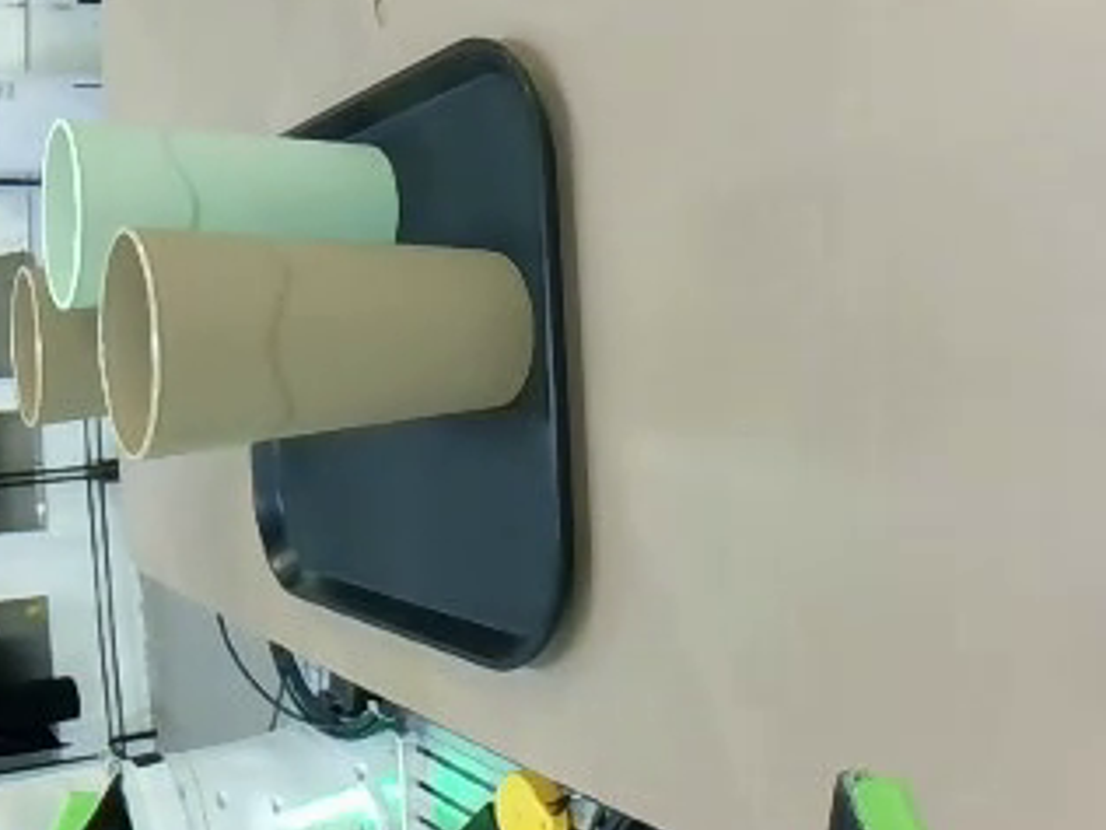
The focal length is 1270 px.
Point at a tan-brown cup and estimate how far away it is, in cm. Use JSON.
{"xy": [236, 337], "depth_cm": 43.4}
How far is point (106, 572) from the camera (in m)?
4.283
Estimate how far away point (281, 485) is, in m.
0.763
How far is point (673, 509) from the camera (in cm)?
44.0
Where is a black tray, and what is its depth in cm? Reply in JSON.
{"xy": [425, 530], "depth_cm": 59.8}
